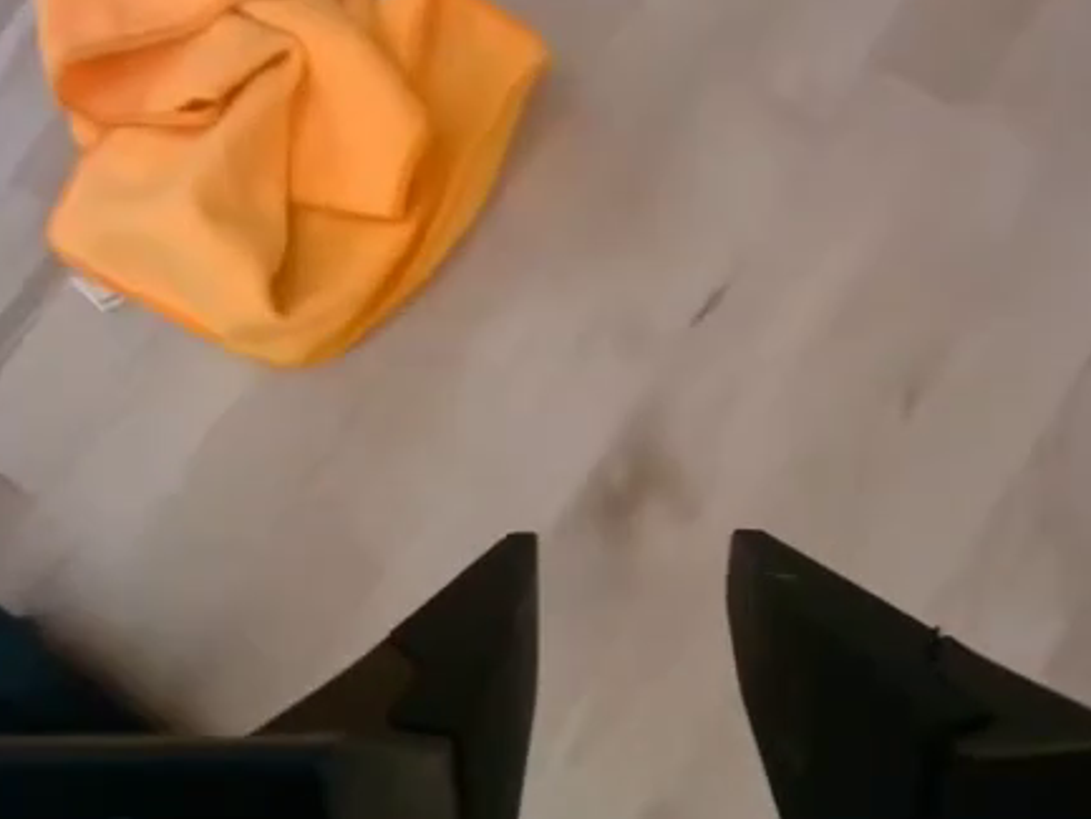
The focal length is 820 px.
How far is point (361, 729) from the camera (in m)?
0.058
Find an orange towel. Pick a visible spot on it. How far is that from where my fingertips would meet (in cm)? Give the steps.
Where the fingertips would meet: pixel (629, 574), depth ~ 11.0 cm
Orange towel: pixel (291, 107), depth ~ 33.2 cm
Ahead = object depth - fingertip depth = 33.2 - 11.0 = 22.2 cm
Right of the fingertips ~ -11.8 cm
Down from the fingertips ~ -15.2 cm
Total distance = sqrt(ahead**2 + right**2 + down**2) = sqrt(22.2**2 + (-11.8)**2 + (-15.2)**2) = 29.4 cm
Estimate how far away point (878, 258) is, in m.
0.329
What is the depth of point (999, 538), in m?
0.318
